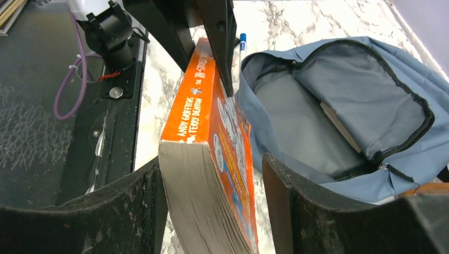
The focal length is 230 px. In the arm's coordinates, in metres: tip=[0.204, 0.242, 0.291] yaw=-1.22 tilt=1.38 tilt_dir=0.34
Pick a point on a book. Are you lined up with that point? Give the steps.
Book: at (212, 159)
Where the gripper would land if lowered straight down: (217, 157)
Offset right in the image ≈ -0.003 m
Offset up in the image ≈ -0.016 m
Image right, in the arm's axes = (cos(yaw), sin(yaw)) = (cos(-1.22), sin(-1.22)) = (0.344, -0.939)
Image up, in the arm's axes = (-sin(yaw), cos(yaw)) = (0.939, 0.344)
Move = offset right × image right + offset up × image up = -0.003 × (0.344, -0.939) + (-0.016) × (0.939, 0.344) = (-0.016, -0.003) m
Target = tip + move = (0.204, 0.242) + (-0.016, -0.003) = (0.188, 0.239) m
Length of the move = √((-0.016)² + (-0.003)²) = 0.016 m
Lined up (within 0.02 m)? 0.016 < 0.02, so yes
